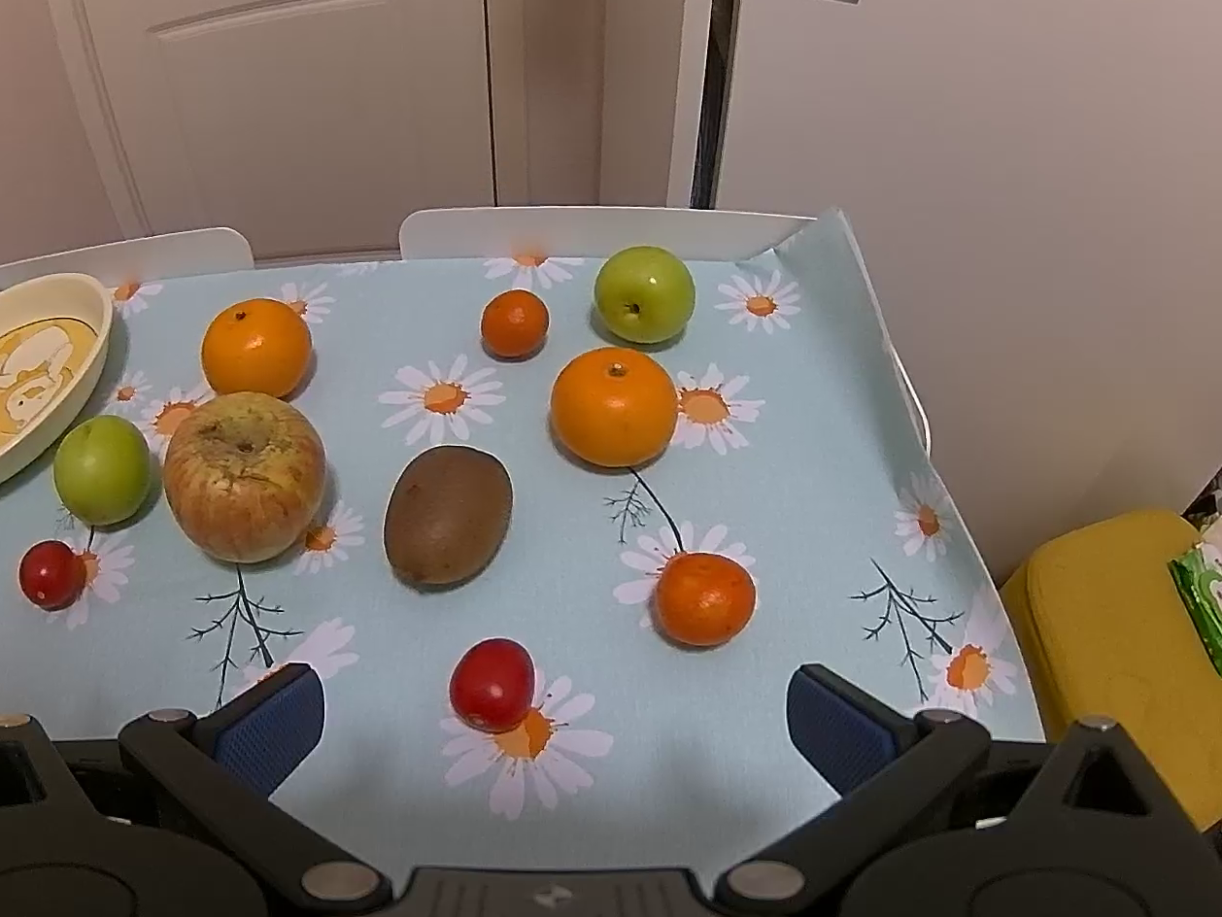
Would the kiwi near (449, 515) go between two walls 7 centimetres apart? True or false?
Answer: True.
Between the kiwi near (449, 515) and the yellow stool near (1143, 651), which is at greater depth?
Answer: The yellow stool.
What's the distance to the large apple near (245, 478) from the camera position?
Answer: Approx. 26.7 centimetres.
